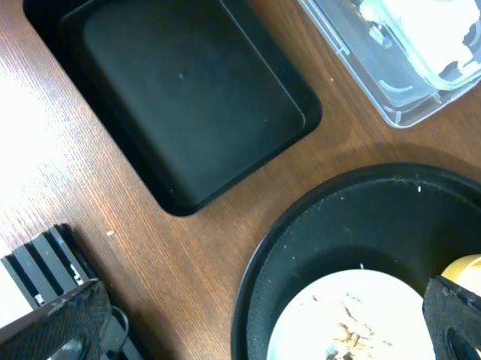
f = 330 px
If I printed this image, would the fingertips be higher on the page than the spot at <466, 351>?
yes
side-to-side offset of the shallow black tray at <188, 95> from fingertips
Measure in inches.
left by 3.5 inches
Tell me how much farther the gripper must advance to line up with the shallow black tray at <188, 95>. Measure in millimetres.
around 291 millimetres
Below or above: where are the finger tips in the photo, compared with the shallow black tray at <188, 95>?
below
